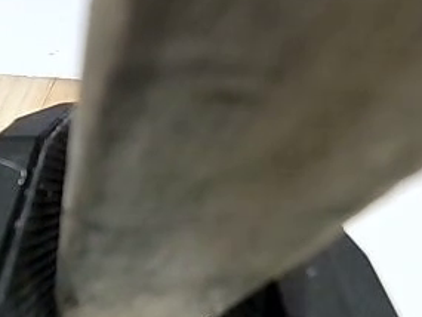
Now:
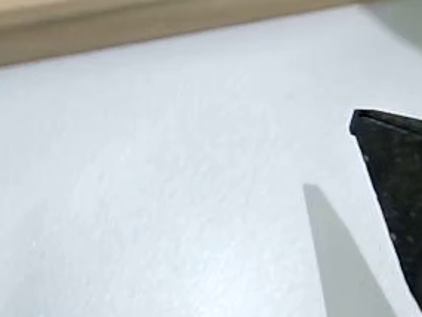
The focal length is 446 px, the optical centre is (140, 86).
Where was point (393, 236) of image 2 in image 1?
out of view
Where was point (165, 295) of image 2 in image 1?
out of view
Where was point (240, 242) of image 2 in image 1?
out of view
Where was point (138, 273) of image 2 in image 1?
out of view
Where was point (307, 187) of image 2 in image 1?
out of view
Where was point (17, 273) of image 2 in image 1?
out of view
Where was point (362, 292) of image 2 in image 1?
out of view
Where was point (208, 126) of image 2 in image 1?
out of view
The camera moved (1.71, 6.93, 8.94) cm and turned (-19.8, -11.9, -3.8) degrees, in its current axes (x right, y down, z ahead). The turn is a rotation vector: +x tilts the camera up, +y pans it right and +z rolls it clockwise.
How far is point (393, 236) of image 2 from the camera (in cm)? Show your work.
Same point in image 1: out of view, so can't triangulate
Depth by eye ≈ 8.4 cm
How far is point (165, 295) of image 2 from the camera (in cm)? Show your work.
Same point in image 1: out of view, so can't triangulate
Depth by eye ≈ 11.2 cm
